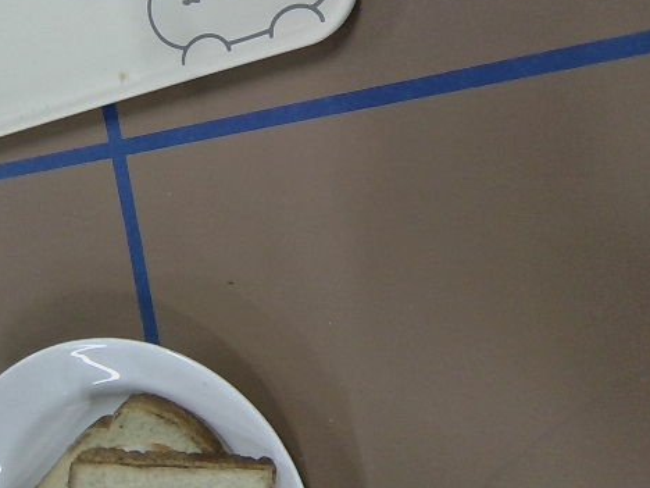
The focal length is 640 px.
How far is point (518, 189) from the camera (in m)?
0.308
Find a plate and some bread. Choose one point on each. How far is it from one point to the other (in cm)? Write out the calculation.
Plate: at (21, 424), depth ≈ 41.1 cm
Bread: at (97, 469), depth ≈ 35.0 cm
Difference across the image ≈ 6.7 cm
Depth difference = 41.1 - 35.0 = 6.1 cm
Distance = √(difference across the image² + depth difference²) = √(6.7² + 6.1²) = 9.1 cm
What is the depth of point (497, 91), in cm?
30.8
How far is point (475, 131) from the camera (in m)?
0.313
